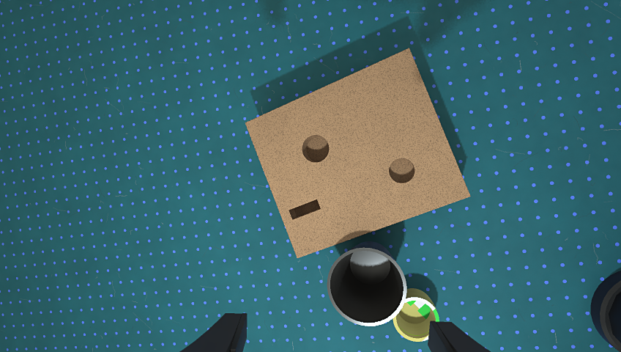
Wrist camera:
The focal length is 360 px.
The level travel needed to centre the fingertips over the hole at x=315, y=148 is 104 millimetres.
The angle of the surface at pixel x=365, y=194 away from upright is 90°.
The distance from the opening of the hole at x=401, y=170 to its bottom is 13 millimetres.
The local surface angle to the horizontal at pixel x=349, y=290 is 82°.
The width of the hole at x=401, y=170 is 25 millimetres.
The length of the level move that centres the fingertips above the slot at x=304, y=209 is 68 millimetres.
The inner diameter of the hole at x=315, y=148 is 28 millimetres.
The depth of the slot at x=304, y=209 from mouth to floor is 20 millimetres.
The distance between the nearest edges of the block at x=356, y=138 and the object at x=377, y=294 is 9 millimetres.
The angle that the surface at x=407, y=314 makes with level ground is 0°.
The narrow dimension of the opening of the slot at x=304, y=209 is 11 millimetres.
